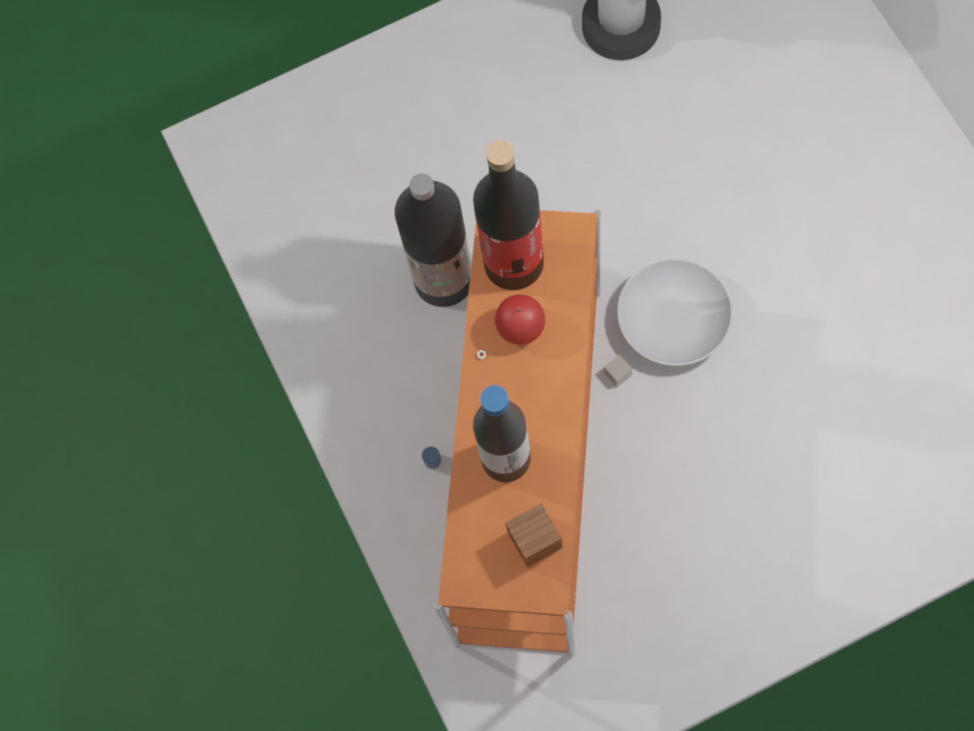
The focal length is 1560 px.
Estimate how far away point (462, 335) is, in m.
2.237
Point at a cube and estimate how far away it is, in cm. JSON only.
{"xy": [618, 370], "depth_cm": 217.5}
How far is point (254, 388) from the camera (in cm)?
295.7
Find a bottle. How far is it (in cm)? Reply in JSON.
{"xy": [434, 240], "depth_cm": 203.6}
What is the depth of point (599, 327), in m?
2.228
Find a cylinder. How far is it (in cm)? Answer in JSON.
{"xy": [431, 457], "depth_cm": 214.9}
